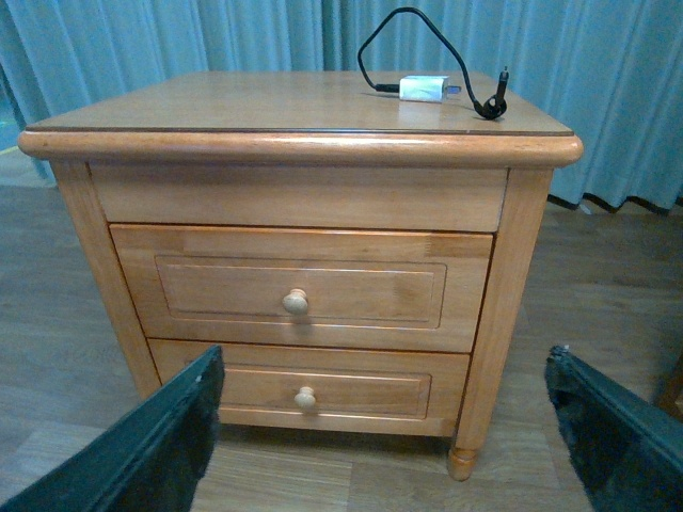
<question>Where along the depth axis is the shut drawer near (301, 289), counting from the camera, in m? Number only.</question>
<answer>0.437</answer>
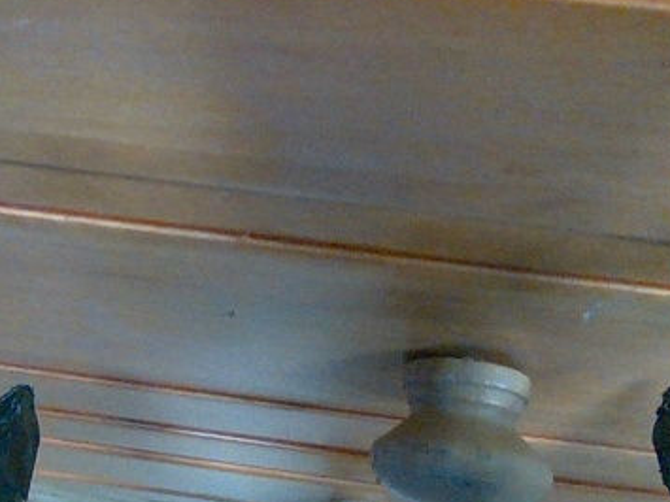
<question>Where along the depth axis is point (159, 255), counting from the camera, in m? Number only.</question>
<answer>0.086</answer>
